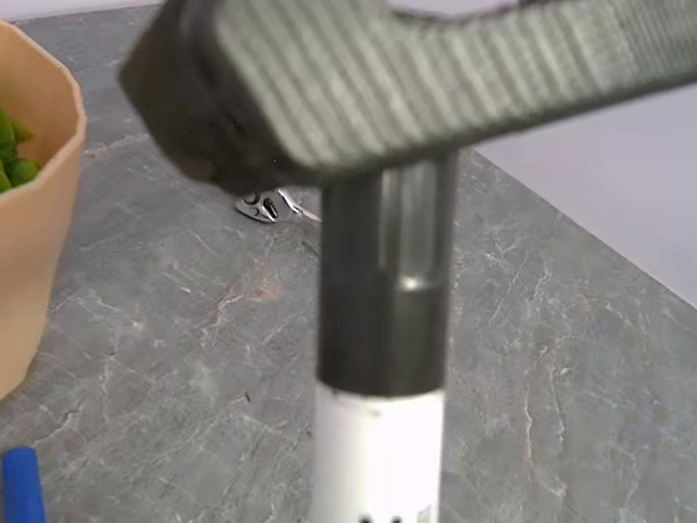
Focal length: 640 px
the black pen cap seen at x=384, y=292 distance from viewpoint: 5.6 cm
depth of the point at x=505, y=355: 41.7 cm
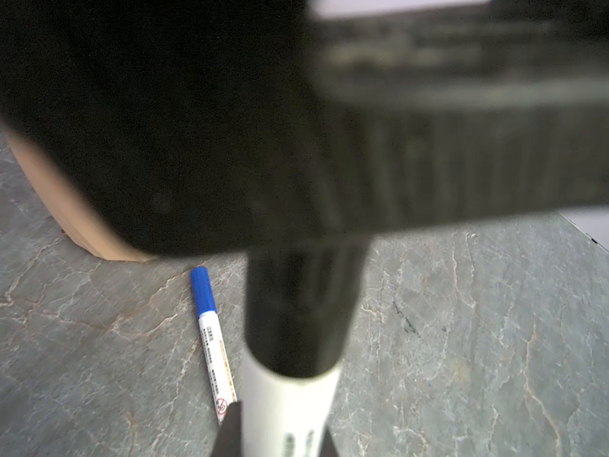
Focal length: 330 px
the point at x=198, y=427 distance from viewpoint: 19.9 cm
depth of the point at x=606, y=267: 49.3 cm
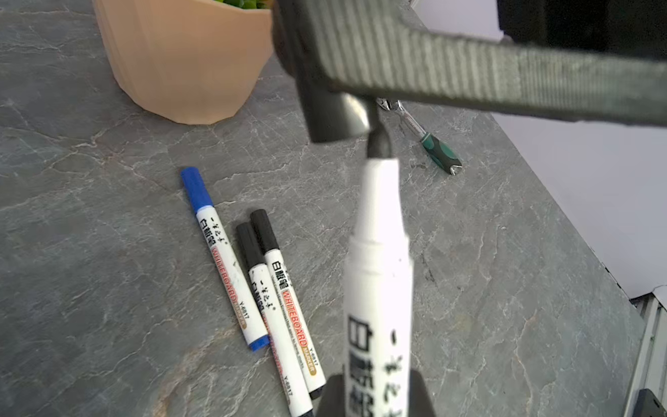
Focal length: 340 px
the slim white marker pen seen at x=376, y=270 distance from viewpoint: 6.1 cm
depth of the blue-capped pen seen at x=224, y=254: 25.2 cm
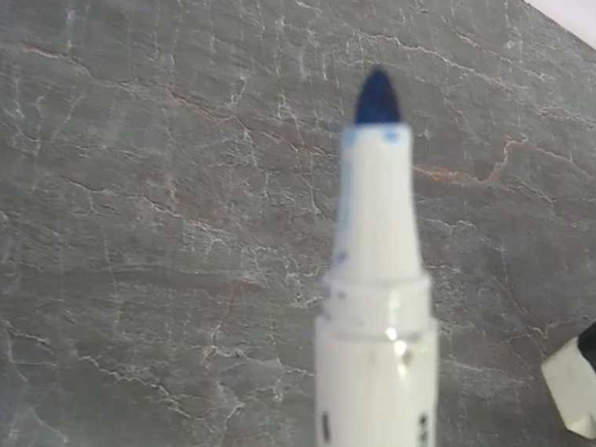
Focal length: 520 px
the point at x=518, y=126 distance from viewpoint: 35.4 cm
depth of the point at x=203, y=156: 26.3 cm
